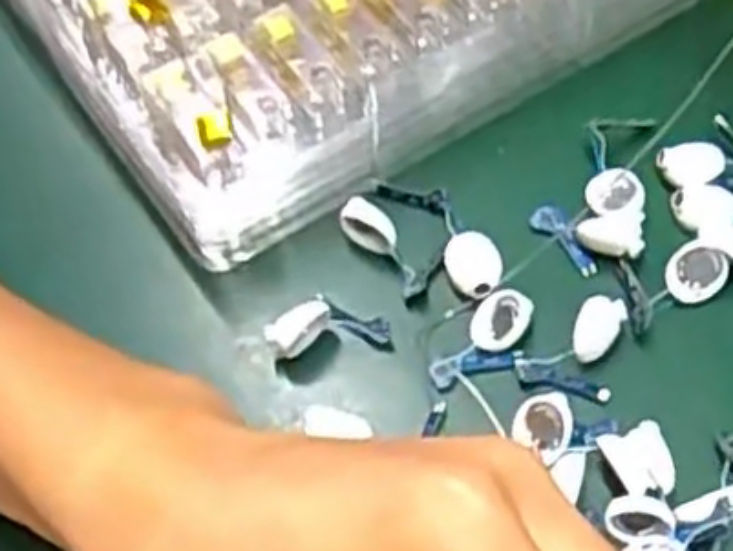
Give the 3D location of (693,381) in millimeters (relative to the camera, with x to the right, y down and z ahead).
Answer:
(90, 29, 317)

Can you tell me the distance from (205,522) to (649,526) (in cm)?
11.0

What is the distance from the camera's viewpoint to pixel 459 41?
1.177 ft

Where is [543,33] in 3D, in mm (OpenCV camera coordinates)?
(55, -75, 368)

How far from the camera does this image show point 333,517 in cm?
22.8

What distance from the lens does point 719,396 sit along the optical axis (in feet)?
1.031

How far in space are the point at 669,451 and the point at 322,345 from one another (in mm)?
104

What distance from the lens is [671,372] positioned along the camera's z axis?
0.320 meters

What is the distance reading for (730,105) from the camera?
355 mm

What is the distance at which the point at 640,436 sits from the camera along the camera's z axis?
0.300m

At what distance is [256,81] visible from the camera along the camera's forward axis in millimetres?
353

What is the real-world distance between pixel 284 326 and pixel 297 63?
0.264 ft

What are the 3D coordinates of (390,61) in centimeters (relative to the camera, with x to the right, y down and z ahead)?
(0.8, -6.3, 35.7)

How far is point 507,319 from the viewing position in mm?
327

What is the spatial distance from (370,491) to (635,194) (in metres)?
0.157

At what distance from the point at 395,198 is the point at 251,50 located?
6.0 cm

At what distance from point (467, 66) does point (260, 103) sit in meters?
0.063

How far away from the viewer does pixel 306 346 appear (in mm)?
337
